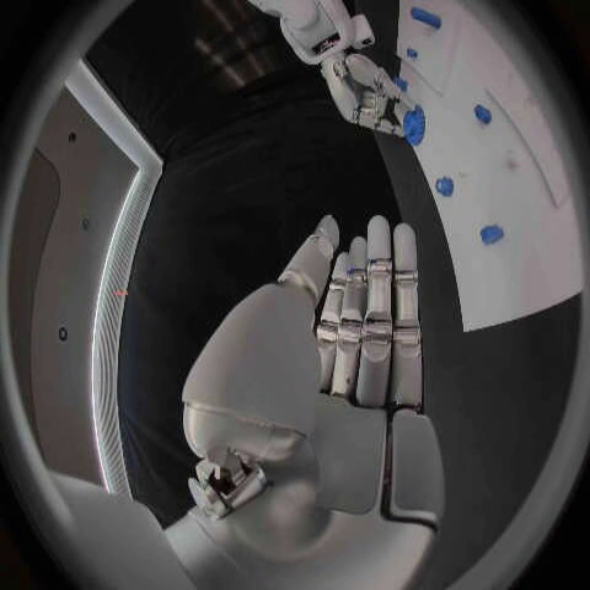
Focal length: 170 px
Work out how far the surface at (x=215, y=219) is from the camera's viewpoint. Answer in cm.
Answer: 79.9 centimetres
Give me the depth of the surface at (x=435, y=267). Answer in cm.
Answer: 22.4 centimetres
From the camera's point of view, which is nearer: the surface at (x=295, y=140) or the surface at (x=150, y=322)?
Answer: The surface at (x=150, y=322)
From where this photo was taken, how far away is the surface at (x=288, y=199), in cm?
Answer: 74.4 centimetres
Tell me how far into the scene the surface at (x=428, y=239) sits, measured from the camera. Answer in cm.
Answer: 23.8 centimetres
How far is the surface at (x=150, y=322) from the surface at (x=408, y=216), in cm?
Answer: 114.6 centimetres
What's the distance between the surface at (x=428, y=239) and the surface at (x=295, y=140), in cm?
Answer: 94.4 centimetres
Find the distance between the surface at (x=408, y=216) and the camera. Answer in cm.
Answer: 30.6 centimetres
